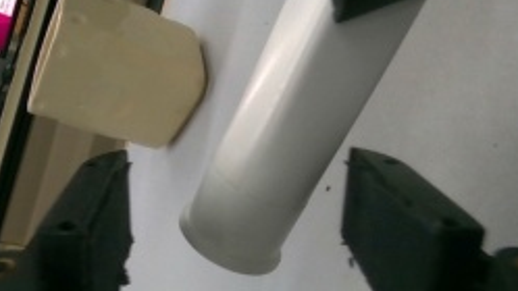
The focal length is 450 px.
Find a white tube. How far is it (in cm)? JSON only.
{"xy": [325, 59], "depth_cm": 8.5}
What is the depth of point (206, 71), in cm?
33.4
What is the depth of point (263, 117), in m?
0.092
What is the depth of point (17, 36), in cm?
170.2
